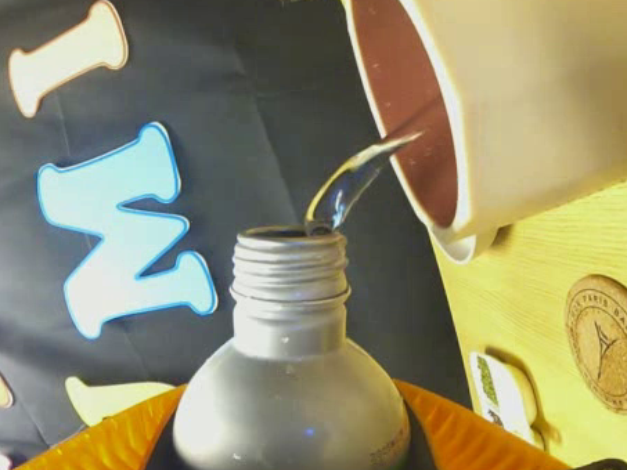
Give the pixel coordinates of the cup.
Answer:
[557,71]

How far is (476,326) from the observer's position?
1.549ft

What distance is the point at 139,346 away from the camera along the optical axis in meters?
0.733

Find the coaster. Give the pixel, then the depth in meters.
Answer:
(613, 343), 0.209 meters

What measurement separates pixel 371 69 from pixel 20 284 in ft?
2.886

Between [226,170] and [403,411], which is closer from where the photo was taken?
[403,411]

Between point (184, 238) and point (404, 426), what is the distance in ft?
2.113

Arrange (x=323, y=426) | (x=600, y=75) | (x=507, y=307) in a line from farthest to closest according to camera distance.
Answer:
(x=507, y=307) > (x=323, y=426) > (x=600, y=75)

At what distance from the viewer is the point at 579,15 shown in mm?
71

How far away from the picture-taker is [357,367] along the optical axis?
11.1cm

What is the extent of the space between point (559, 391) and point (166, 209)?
2.062 ft

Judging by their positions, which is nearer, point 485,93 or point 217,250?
point 485,93

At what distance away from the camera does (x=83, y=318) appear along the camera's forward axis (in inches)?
29.19

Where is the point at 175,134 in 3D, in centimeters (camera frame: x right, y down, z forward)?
(-22.7, -18.8, 70.5)

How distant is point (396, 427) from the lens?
0.108m

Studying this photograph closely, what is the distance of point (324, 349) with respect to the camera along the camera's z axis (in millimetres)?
108

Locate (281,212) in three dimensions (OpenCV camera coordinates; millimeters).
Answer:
(-48, -40, 690)

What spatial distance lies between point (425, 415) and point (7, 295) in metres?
0.926

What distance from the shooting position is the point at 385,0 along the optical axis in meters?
0.110

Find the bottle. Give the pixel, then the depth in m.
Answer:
(292, 466), 0.093 m
